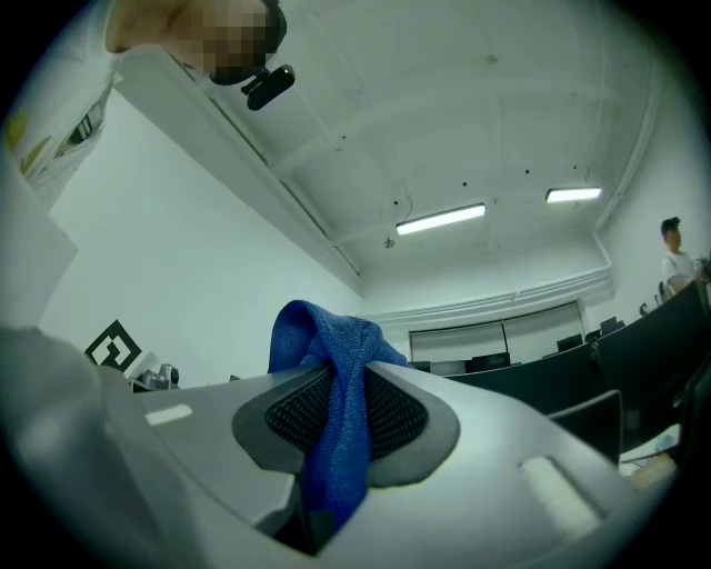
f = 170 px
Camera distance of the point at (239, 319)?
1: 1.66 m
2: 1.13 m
2
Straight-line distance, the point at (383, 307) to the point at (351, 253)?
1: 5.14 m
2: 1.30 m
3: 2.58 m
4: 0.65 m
2
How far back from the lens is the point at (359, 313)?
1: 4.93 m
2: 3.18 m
2
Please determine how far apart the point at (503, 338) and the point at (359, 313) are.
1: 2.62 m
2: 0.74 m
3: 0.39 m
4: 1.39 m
1
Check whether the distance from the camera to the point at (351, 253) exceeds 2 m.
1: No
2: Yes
2
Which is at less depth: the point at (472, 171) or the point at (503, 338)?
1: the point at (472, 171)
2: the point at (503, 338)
1
